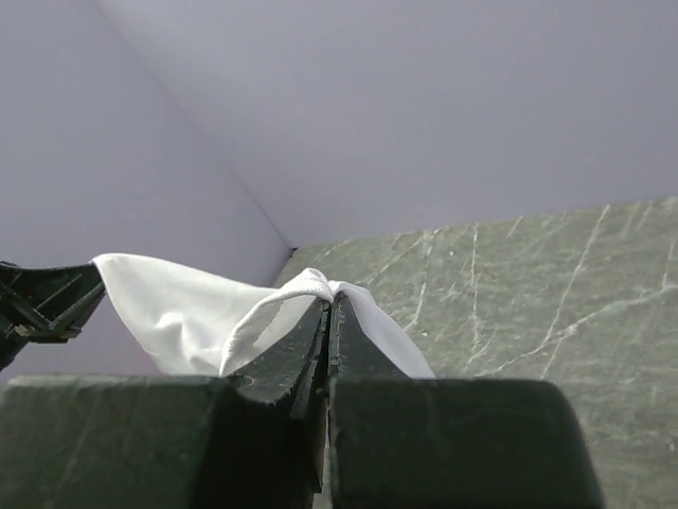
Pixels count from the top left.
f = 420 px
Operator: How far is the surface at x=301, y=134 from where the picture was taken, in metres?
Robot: The surface at x=301, y=134 sits about 0.914 metres away.
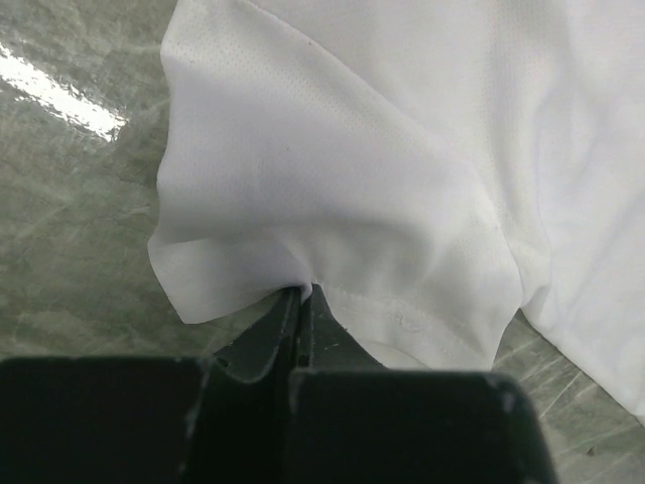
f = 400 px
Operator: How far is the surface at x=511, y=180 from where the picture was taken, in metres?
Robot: The surface at x=511, y=180 sits about 0.165 metres away.
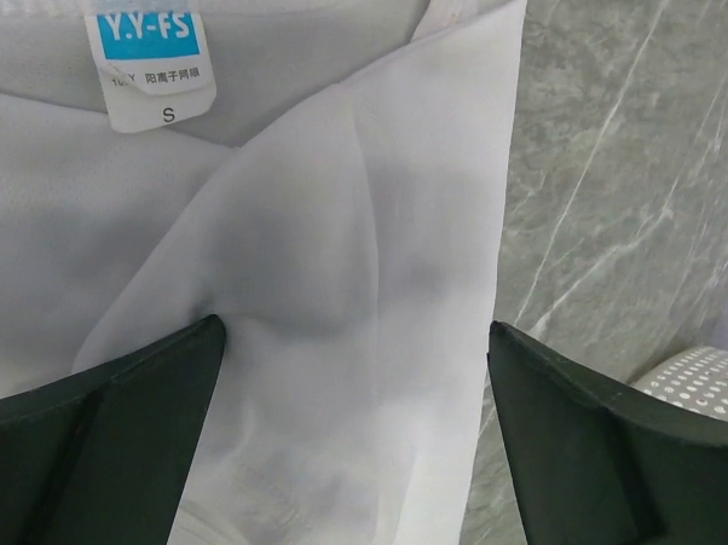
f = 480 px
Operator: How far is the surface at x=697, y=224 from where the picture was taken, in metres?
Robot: The surface at x=697, y=224 sits about 0.370 metres away.
